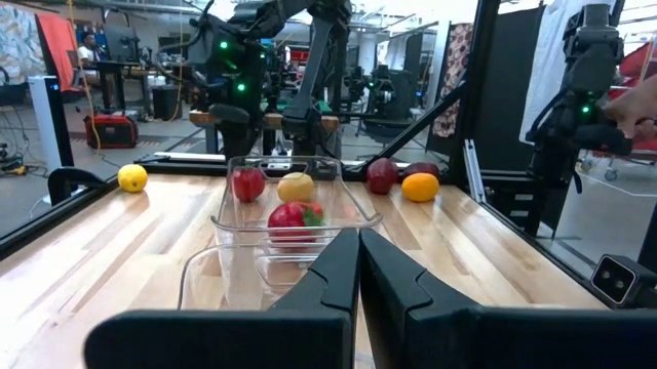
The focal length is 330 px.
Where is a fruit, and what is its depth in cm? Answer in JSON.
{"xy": [421, 185], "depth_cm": 65.7}
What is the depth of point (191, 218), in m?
0.540
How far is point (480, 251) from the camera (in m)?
0.496
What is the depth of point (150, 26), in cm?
389.2
